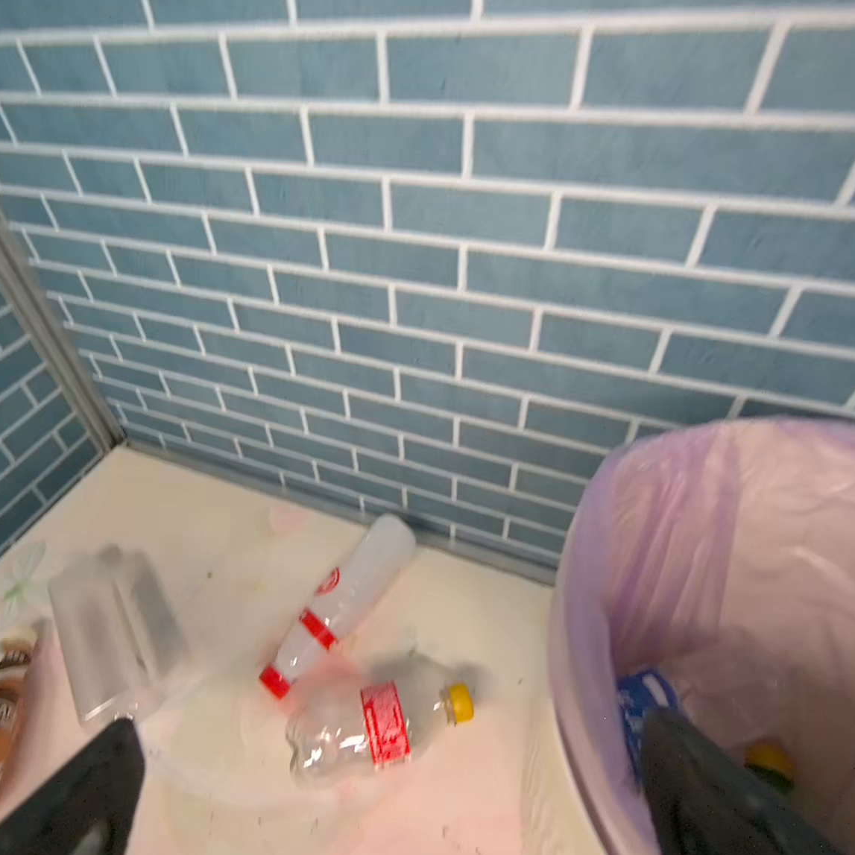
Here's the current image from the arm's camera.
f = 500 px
Which arrow key, right or left, moves a cursor on this image from the red cap at pixel x=271, y=679 toward the yellow cap at pixel x=460, y=698?
Answer:
right
Counting pixel columns from the left edge, does the red cap at pixel x=271, y=679 come after the middle column?
Answer:
no
